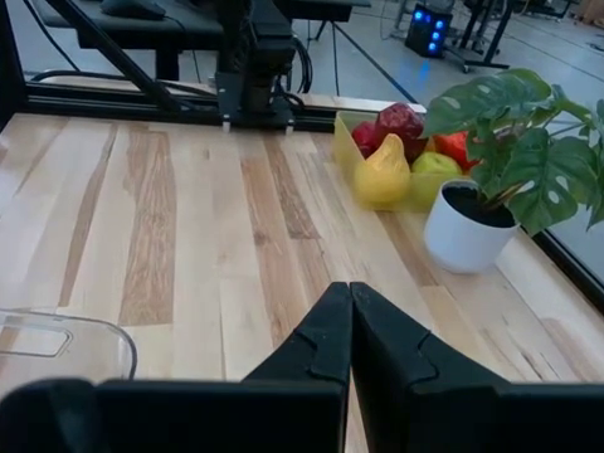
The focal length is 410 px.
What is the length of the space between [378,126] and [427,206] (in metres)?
0.135

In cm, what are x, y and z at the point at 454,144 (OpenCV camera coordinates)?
(22.5, -12.1, 59.7)

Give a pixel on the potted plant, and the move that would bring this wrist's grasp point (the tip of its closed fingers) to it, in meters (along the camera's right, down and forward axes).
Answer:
(511,164), offset (0.170, -0.073, 0.243)

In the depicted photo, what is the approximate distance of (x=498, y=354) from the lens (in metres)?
0.408

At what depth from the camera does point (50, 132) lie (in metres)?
0.584

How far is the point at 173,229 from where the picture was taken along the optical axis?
470 mm

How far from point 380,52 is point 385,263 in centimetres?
446.3

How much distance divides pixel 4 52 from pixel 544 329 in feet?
2.515

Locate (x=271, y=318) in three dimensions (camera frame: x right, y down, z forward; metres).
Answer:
(-0.030, 0.089, 0.395)

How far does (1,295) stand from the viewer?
36.5cm

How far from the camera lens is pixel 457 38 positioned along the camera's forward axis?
4.843 meters

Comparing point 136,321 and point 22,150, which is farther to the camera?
point 22,150

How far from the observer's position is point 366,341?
79 millimetres

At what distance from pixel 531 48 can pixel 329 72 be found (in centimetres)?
359.6

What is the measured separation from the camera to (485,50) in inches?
187.56

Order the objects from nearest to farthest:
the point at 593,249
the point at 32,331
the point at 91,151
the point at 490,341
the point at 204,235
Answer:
the point at 32,331 → the point at 490,341 → the point at 204,235 → the point at 91,151 → the point at 593,249

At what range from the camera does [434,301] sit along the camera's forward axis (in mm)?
452

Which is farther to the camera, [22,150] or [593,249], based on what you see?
[593,249]
